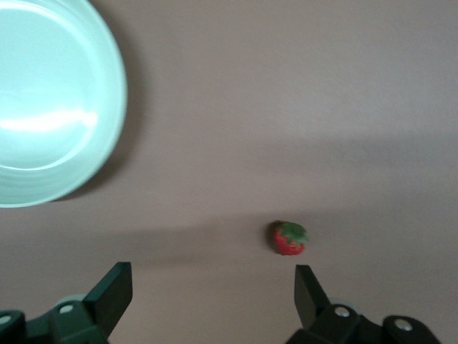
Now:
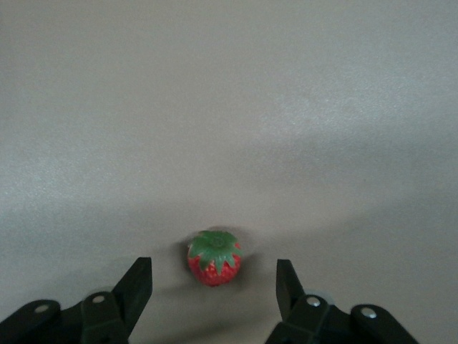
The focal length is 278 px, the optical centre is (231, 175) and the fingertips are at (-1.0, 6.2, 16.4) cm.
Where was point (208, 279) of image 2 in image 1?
[289, 251]
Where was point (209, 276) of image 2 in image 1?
[290, 250]
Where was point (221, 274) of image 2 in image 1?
[298, 249]
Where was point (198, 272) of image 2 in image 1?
[282, 246]
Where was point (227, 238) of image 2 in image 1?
[301, 229]
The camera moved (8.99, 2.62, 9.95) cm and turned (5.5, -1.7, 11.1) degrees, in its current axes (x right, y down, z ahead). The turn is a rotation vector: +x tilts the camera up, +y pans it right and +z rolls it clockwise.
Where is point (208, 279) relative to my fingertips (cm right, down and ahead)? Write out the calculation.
Match in image 1: (289, 251)
Lens distortion: small
Without the rotation = (289, 251) rotated by (-5.5, 1.7, -11.1) degrees = (316, 267)
Parallax in x = 316 - 208 = 108 px
Pixels from centre = 316 - 231 = 85 px
Depth = (focal length × move right - pixels from centre × move ahead) / parallax = (278 × 8.99 - 85 × 9.95) / 108 = (2499.22 - 845.75) / 108 = 1653.47 / 108 = 15.3 cm
Right of the camera = (x - centre x) × depth / focal length = (208 - 231) × 15.3 / 278 = -1.3 cm
Down from the camera = (y - centre y) × depth / focal length = (279 - 175) × 15.3 / 278 = 5.7 cm
Offset = (right, down, depth) - fingertips = (-1.3, 5.7, 15.3) - (-1.0, 6.2, 16.4) = (-0.3, -0.5, -1.1) cm
Between the fingers? yes
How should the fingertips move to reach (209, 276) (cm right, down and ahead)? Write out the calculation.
Match in image 1: (290, 250)
Lens distortion: small
Without the rotation = (290, 250) rotated by (-5.5, 1.7, -11.1) degrees = (317, 266)
Parallax in x = 317 - 209 = 108 px
Pixels from centre = 317 - 231 = 86 px
Depth = (focal length × move right - pixels from centre × move ahead) / parallax = (278 × 8.99 - 86 × 9.95) / 108 = (2499.22 - 855.7) / 108 = 1643.52 / 108 = 15.2 cm
Right of the camera = (x - centre x) × depth / focal length = (209 - 231) × 15.2 / 278 = -1.2 cm
Down from the camera = (y - centre y) × depth / focal length = (276 - 175) × 15.2 / 278 = 5.5 cm
Offset = (right, down, depth) - fingertips = (-1.2, 5.5, 15.2) - (-1.0, 6.2, 16.4) = (-0.2, -0.7, -1.2) cm
Between the fingers? yes
